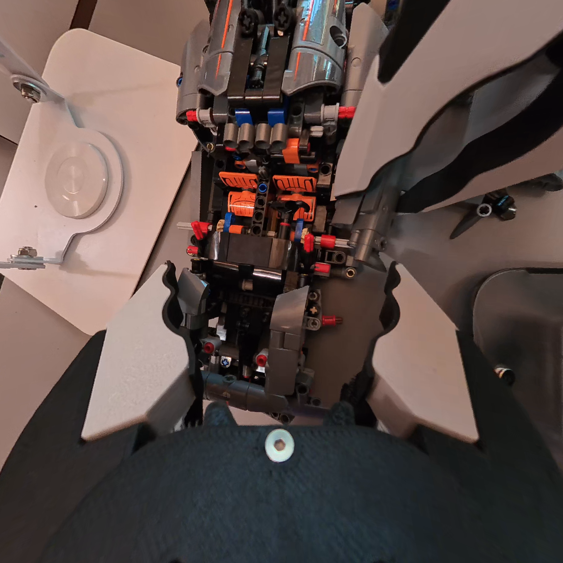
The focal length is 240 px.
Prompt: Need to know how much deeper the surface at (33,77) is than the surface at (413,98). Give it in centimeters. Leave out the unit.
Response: 11

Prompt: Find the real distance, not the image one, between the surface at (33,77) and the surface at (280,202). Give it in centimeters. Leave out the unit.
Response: 22

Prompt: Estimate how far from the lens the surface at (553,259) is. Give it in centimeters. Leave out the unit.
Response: 13

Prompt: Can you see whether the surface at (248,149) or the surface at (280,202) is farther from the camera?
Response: surface at (280,202)

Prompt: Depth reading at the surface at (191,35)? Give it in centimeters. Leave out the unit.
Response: 13

